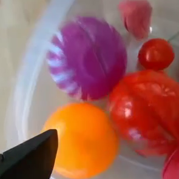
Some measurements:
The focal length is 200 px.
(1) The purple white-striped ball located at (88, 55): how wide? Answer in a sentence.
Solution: The purple white-striped ball located at (88, 55) is approximately 4.8 cm in width.
